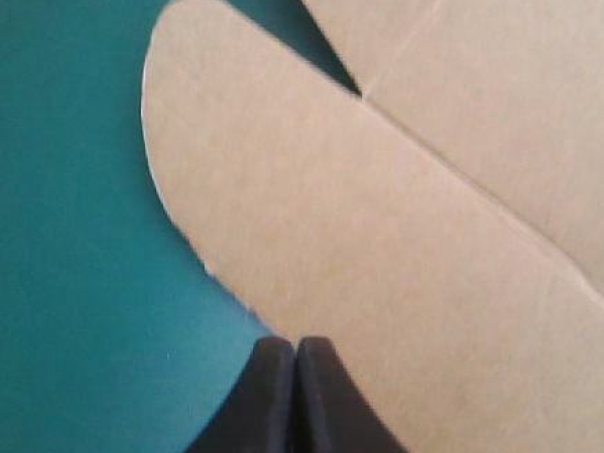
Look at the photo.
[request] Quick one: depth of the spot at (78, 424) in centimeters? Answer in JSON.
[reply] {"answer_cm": 29}
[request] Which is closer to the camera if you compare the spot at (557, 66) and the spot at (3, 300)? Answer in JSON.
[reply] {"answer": "spot at (557, 66)"}
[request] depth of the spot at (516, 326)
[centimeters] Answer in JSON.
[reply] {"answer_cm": 26}
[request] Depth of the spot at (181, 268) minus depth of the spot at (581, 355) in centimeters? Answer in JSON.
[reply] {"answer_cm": 4}
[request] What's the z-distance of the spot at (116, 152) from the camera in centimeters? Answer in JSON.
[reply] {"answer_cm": 32}
